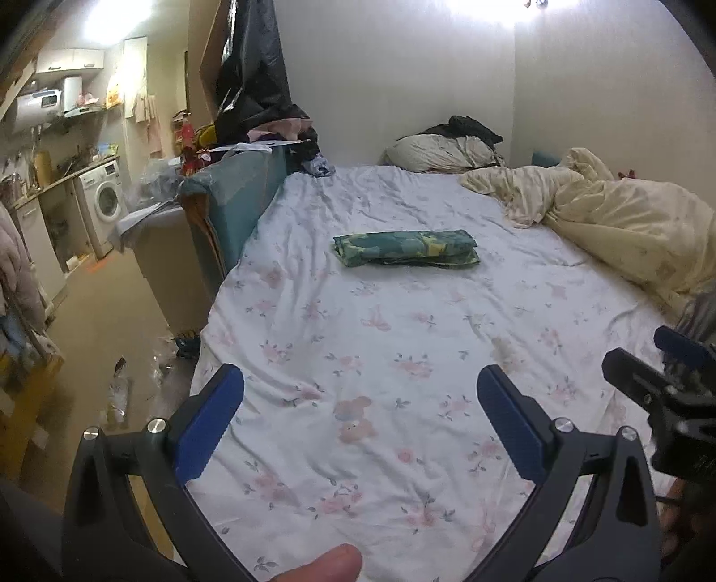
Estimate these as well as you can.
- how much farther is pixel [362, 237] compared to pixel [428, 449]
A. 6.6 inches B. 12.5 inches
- B
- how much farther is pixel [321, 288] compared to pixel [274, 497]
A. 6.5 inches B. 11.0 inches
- B
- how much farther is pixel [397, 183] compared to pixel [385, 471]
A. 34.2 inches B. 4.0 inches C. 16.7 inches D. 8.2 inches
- A
